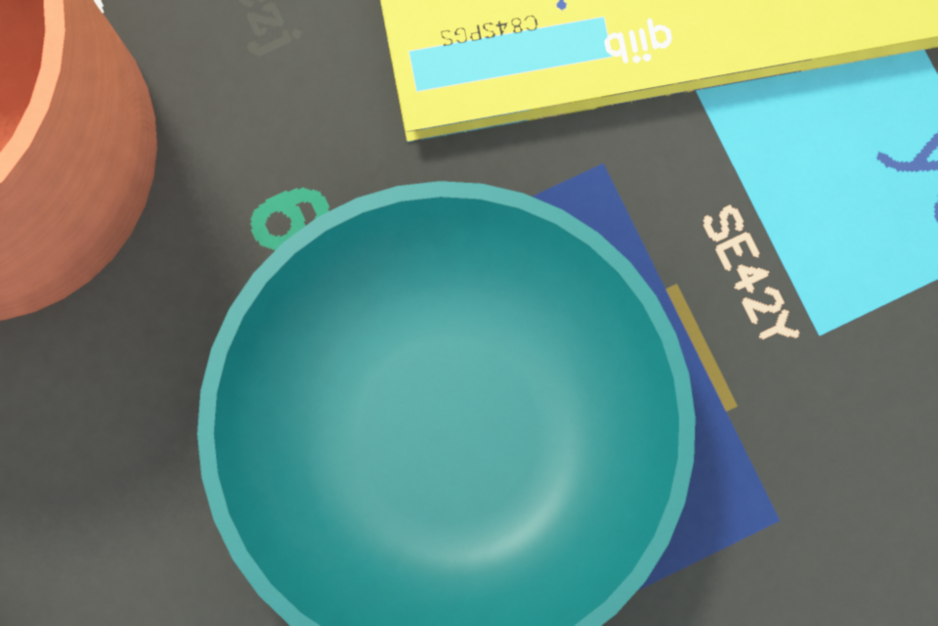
Q: depth of the spot at pixel [259, 444]
(in meters)
A: 0.281 meters.
Q: Checking: how far is the bowl at [446, 417] from the spot at pixel [12, 330] (meters)?
A: Approximately 0.091 meters.
Q: Guess how far the bowl at [446, 417] is from the lens. (in meters)
A: The bowl at [446, 417] sits about 0.293 meters away.
Q: From where this photo was taken, how far away is the spot at pixel [432, 190] (meters)?
A: 0.276 meters or so.
Q: Depth reading at the spot at pixel [292, 390] (meters)?
A: The spot at pixel [292, 390] sits about 0.288 meters away.
Q: What's the distance to the spot at pixel [538, 203] from the camera position (meters)?
A: Approximately 0.276 meters.
